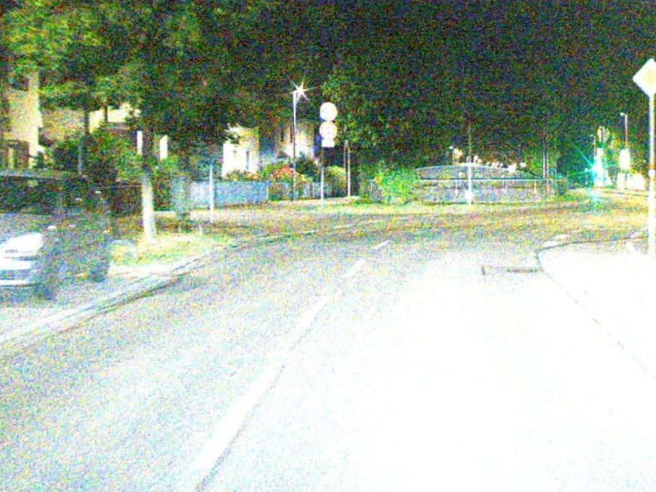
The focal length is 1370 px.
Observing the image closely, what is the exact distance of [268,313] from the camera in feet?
46.3

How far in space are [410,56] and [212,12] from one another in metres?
26.6

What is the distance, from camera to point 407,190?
5241 cm

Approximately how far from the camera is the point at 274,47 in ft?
121

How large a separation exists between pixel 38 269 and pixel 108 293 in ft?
4.61

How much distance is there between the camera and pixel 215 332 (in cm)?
1256

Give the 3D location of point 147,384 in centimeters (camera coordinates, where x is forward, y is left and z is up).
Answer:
(958, 122, -89)

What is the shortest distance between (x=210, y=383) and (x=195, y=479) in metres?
3.06

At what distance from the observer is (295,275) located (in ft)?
61.1

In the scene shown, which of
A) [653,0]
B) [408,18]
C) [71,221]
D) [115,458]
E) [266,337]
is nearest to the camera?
[115,458]

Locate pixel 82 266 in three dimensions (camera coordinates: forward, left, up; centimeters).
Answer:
(1774, 308, -23)

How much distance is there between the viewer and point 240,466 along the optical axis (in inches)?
277

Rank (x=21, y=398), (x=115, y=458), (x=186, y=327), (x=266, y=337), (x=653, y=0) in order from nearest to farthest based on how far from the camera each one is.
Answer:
1. (x=115, y=458)
2. (x=21, y=398)
3. (x=266, y=337)
4. (x=186, y=327)
5. (x=653, y=0)

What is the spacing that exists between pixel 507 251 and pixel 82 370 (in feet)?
44.5

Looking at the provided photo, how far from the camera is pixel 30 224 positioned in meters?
16.5

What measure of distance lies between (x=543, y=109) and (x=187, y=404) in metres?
63.1

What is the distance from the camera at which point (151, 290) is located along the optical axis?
17.9 meters

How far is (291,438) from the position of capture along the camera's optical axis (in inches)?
302

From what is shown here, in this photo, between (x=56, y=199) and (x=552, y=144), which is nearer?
(x=56, y=199)

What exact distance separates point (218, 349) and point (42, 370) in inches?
55.9

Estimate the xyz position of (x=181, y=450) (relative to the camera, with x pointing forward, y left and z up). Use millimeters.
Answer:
(7459, 768, -1028)

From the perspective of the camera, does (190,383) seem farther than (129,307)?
No

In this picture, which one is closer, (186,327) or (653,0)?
(186,327)
